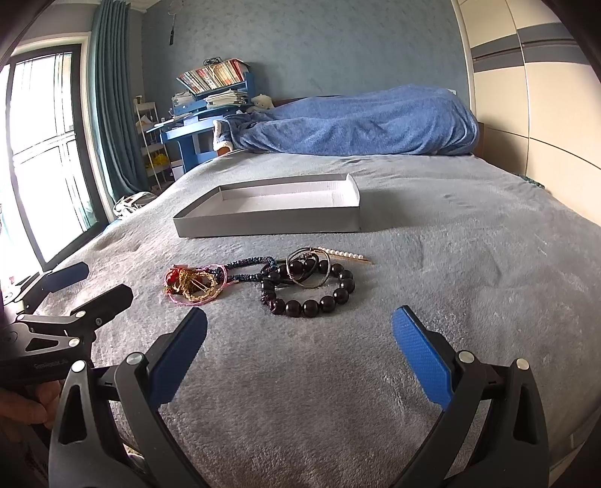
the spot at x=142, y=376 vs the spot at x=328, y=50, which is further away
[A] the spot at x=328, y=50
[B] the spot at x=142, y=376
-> A
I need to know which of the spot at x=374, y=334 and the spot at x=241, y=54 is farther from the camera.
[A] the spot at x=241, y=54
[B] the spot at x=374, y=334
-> A
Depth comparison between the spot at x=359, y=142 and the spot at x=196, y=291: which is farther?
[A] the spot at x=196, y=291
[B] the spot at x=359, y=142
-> B
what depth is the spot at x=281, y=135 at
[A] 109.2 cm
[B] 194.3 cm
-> A
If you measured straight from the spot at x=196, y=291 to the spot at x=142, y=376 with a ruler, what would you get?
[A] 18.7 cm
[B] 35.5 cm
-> A
